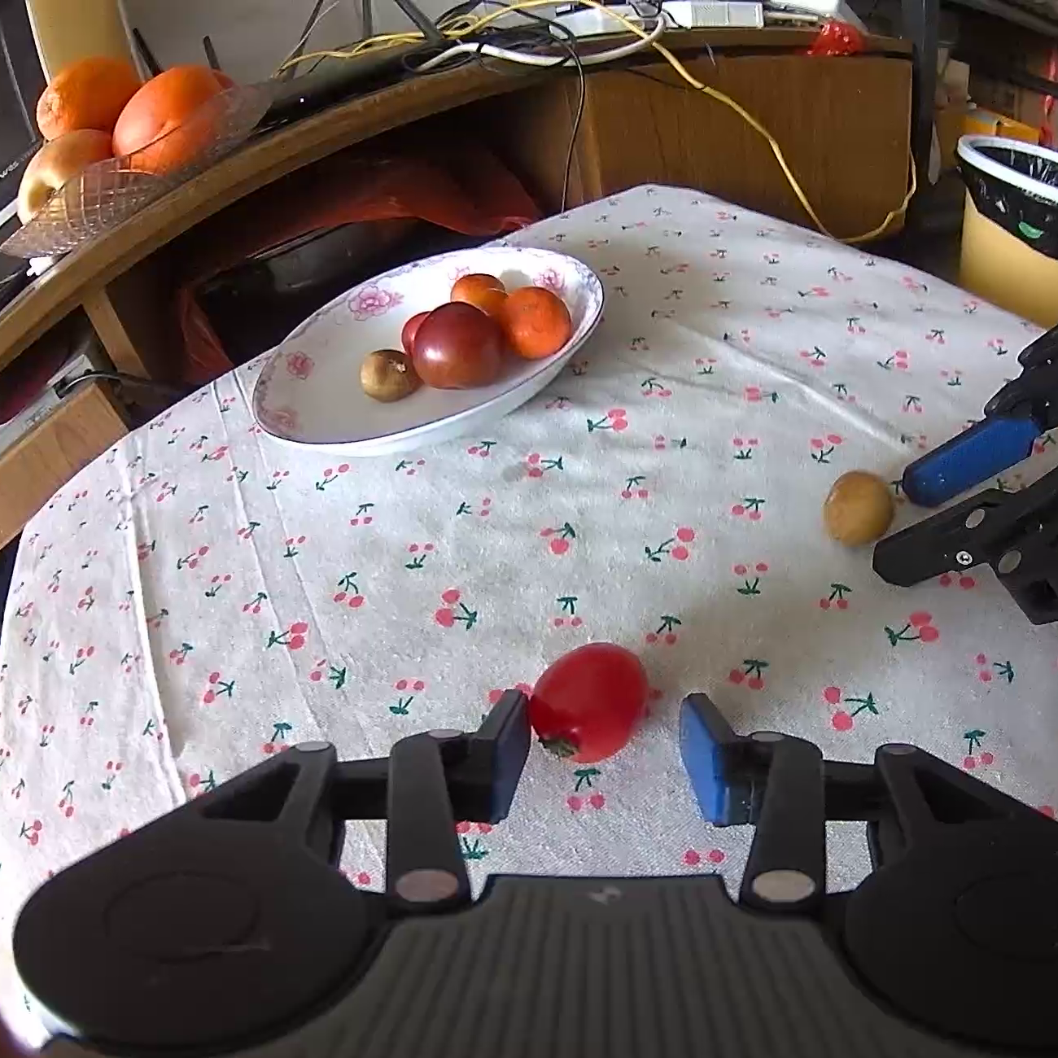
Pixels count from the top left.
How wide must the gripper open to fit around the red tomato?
The estimated width of the red tomato is 27 millimeters.
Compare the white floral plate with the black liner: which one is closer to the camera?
Depth-wise, of the white floral plate and the black liner, the nearer is the white floral plate.
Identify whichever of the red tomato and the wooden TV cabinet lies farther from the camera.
Ranking the red tomato and the wooden TV cabinet by depth, the farther comes out as the wooden TV cabinet.
